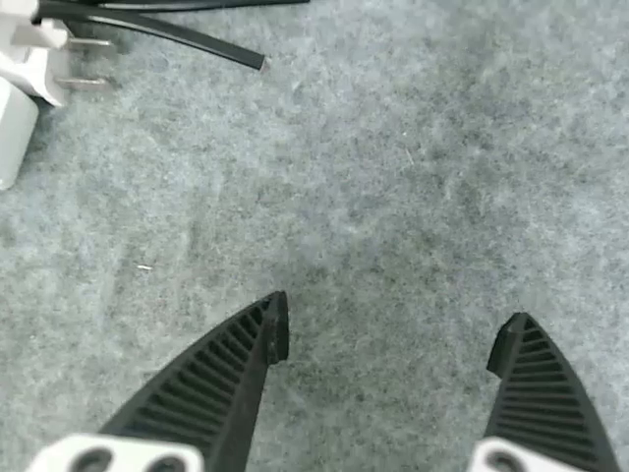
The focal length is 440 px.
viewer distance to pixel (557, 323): 0.15m
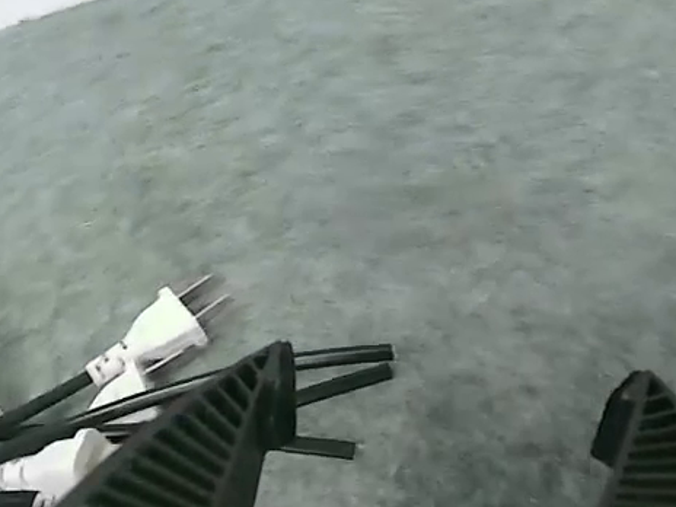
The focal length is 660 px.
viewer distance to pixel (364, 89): 0.29m
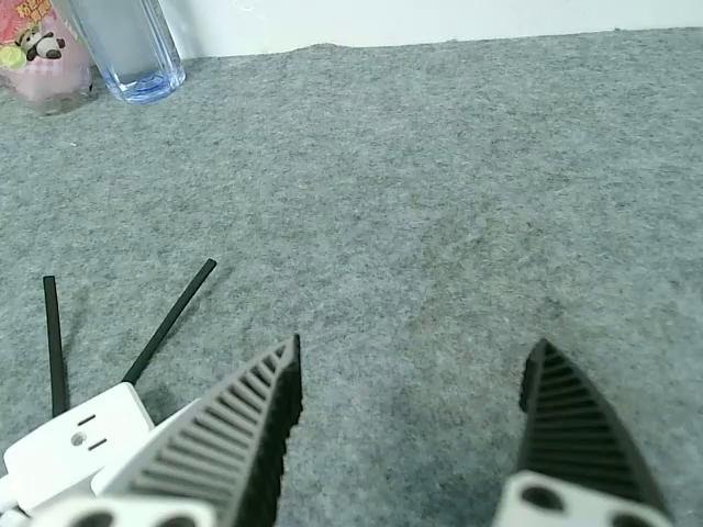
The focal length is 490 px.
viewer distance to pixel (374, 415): 0.21m
